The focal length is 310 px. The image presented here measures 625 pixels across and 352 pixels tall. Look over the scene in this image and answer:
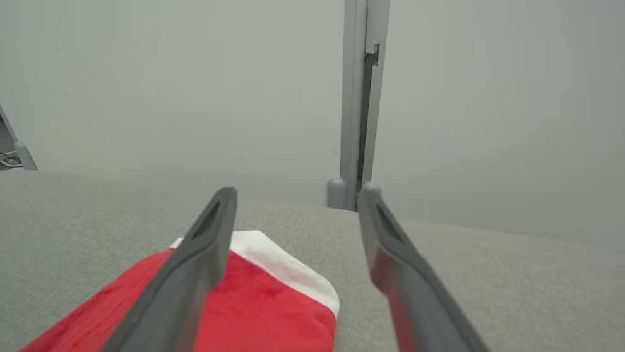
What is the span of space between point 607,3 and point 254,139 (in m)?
0.58

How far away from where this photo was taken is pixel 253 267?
0.661ft

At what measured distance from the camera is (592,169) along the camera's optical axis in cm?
49.7

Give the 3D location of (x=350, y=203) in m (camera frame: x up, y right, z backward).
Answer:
(-0.058, 0.077, -0.652)

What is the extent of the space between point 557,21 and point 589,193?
28.9 centimetres

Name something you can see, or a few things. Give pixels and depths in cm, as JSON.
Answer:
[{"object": "garment", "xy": [252, 329], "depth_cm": 19.2}]

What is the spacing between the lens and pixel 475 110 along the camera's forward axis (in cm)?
50.1

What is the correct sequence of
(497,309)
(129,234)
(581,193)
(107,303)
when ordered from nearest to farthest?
(107,303), (497,309), (129,234), (581,193)

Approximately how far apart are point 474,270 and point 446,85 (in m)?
0.33

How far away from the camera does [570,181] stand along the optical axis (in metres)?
0.52

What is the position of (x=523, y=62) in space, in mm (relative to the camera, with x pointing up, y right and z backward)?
(164, 305, -452)

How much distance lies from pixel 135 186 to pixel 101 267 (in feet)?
0.55

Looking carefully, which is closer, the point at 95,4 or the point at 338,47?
the point at 338,47

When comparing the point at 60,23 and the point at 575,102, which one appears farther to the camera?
the point at 60,23

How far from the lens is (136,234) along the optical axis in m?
0.31

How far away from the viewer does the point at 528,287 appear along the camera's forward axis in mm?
251

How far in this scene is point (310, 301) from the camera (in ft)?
0.67

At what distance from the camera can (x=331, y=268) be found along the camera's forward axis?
0.870 feet
